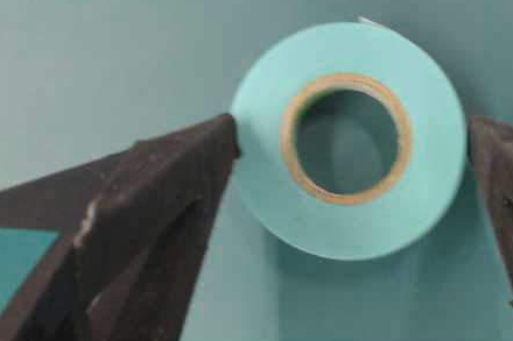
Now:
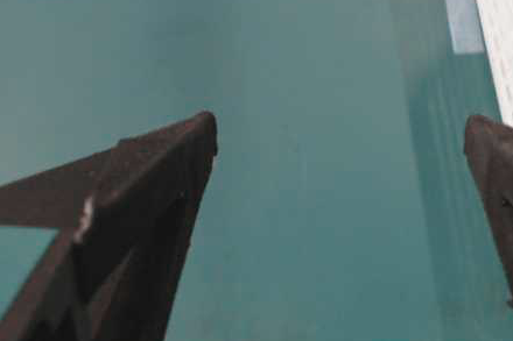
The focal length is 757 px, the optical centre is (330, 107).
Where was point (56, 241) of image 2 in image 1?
on the gripper
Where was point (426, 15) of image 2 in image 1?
out of view
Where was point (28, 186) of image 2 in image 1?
on the gripper
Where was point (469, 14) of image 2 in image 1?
out of view
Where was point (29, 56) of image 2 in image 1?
[47, 167]
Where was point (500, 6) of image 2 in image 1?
out of view
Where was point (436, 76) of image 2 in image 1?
out of view
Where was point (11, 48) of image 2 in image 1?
[6, 144]
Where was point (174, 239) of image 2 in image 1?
on the gripper
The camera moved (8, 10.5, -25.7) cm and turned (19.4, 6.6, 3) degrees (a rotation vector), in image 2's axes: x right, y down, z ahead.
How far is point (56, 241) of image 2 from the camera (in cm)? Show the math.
Same point in image 1: it moves with the camera, so can't triangulate
Depth: about 8.5 cm
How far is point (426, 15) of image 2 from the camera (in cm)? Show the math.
Same point in image 1: out of view, so can't triangulate
Depth: about 44.4 cm
